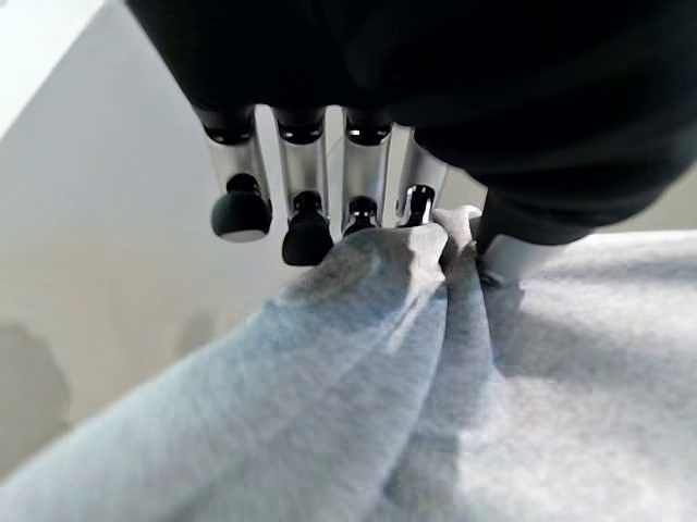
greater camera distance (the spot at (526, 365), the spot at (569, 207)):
The spot at (526, 365).
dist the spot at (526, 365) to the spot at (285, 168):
11 cm.
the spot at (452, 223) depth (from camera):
13 cm.
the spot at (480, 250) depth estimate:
11 cm.
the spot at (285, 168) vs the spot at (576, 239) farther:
The spot at (285, 168).
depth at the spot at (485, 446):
9 cm.
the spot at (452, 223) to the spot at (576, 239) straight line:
5 cm.
